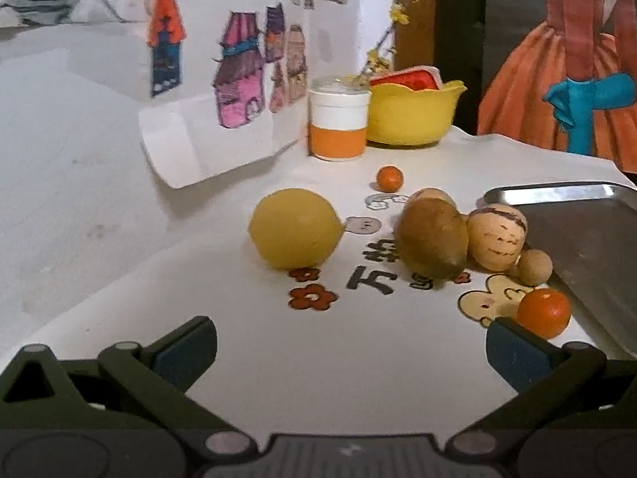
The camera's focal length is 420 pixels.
Q1. Along the image's horizontal, which way should someone push the brown pear-like fruit near 431,237 to move it toward the small brown ball near 535,266, left or right?
A1. right

Q2. If a spotlight sweeping sideways lit the yellow lemon near 294,227 first and then the striped tan fruit near 496,237, which way was it moving, right or left?
A2. right

Q3. If the small brown ball near 535,266 and the yellow lemon near 294,227 were swept rightward together in the camera's view, which of the small brown ball near 535,266 or the yellow lemon near 294,227 would be at the back, liable to be bumped from behind?
A3. the yellow lemon

